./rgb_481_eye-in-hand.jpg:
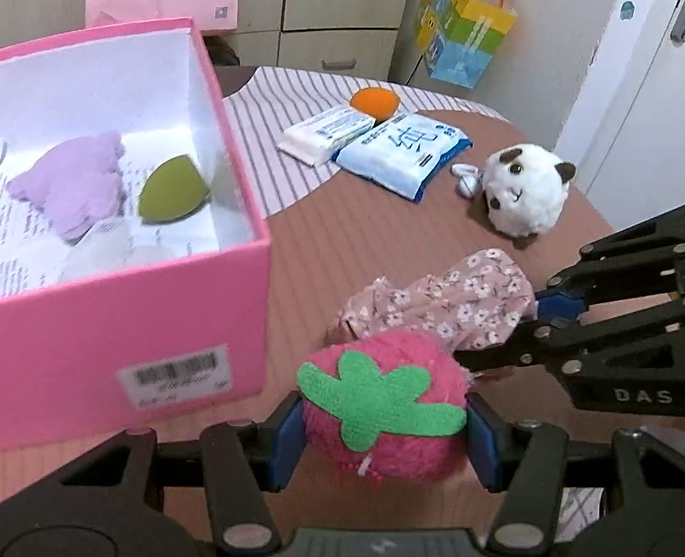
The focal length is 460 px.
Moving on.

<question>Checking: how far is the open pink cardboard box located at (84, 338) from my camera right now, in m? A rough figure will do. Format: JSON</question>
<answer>{"result_m": 0.15}</answer>
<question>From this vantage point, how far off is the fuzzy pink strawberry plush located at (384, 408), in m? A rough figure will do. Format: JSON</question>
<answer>{"result_m": 0.14}</answer>
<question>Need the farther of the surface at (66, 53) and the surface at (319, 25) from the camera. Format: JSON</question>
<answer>{"result": "surface at (319, 25)"}</answer>
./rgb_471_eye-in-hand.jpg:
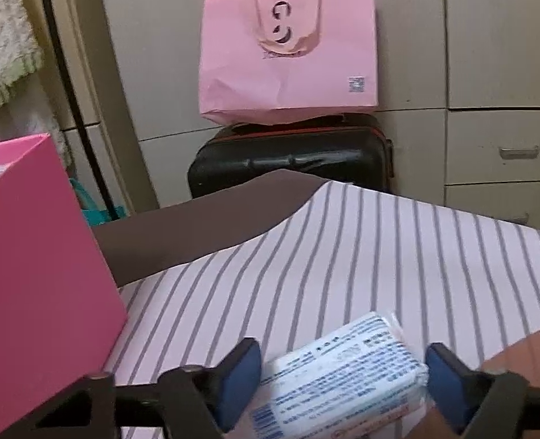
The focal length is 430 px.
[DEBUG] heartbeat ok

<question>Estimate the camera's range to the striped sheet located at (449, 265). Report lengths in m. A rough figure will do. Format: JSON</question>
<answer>{"result_m": 0.22}</answer>
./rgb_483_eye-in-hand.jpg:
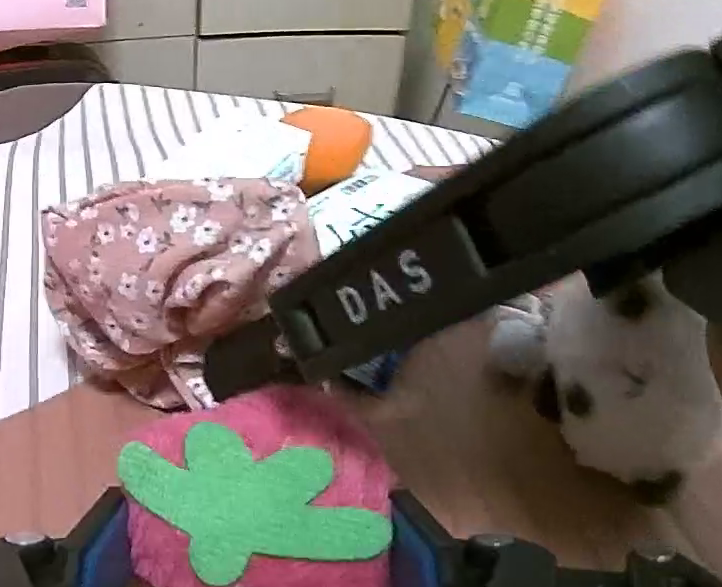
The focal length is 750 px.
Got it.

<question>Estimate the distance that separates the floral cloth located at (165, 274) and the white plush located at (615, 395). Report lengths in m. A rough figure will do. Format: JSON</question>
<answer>{"result_m": 0.12}</answer>
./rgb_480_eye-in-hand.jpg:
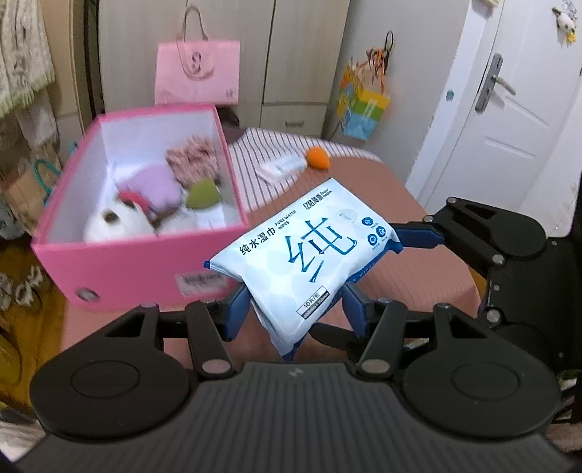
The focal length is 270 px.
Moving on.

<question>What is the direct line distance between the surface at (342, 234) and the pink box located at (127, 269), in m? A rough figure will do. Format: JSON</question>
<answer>{"result_m": 0.18}</answer>
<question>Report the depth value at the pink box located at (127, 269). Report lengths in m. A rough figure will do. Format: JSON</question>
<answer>{"result_m": 0.20}</answer>
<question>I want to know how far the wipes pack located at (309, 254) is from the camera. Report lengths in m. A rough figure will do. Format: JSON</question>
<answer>{"result_m": 0.17}</answer>
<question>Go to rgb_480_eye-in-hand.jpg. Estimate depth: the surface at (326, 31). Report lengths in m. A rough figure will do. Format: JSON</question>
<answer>{"result_m": 0.97}</answer>
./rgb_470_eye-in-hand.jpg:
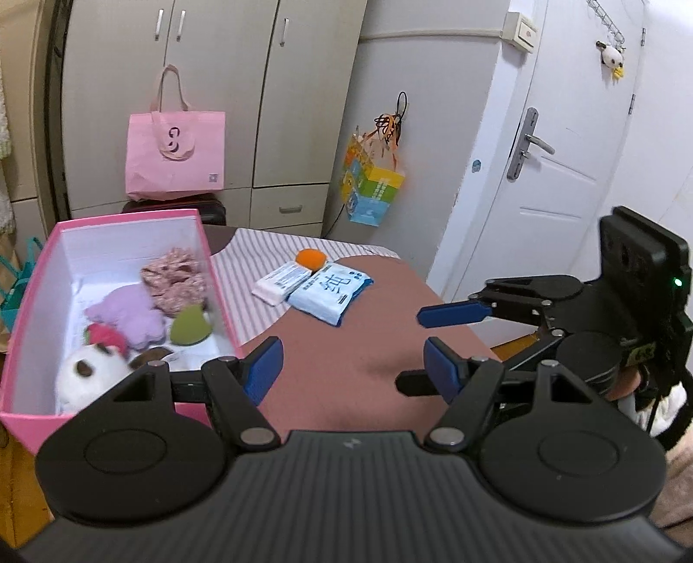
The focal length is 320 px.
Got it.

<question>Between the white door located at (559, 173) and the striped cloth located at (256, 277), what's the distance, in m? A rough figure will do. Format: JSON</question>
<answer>{"result_m": 1.01}</answer>
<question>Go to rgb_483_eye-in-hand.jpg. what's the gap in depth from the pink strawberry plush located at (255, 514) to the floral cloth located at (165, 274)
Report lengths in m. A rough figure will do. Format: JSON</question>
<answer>{"result_m": 0.04}</answer>
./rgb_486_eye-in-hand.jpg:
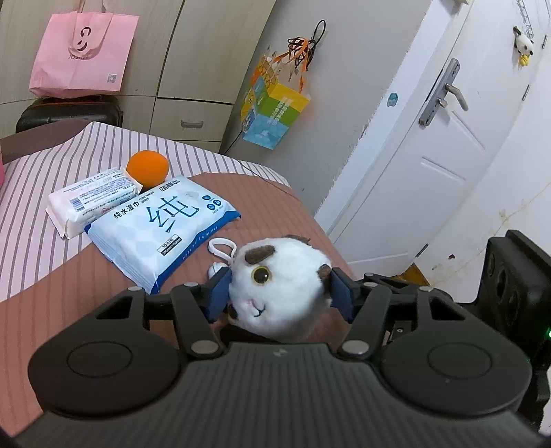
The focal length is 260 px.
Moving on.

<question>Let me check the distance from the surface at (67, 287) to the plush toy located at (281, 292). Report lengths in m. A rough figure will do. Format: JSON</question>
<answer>{"result_m": 0.15}</answer>
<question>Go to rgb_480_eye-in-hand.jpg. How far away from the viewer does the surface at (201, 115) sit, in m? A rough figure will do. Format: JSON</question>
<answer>{"result_m": 0.40}</answer>
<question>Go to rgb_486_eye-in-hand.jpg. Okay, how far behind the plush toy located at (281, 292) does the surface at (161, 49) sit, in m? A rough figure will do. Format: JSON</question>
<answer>{"result_m": 0.55}</answer>
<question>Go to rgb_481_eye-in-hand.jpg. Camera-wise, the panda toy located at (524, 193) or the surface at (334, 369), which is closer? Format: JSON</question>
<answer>{"result": "surface at (334, 369)"}</answer>
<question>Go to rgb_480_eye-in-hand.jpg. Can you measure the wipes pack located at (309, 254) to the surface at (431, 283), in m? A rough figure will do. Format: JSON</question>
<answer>{"result_m": 0.27}</answer>
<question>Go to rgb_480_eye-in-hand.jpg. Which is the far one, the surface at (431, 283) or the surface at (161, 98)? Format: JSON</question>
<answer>{"result": "surface at (161, 98)"}</answer>
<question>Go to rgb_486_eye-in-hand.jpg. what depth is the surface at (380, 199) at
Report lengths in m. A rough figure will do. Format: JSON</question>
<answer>{"result_m": 0.75}</answer>
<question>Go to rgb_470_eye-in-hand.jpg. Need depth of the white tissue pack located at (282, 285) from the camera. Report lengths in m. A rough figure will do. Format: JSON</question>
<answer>{"result_m": 0.43}</answer>
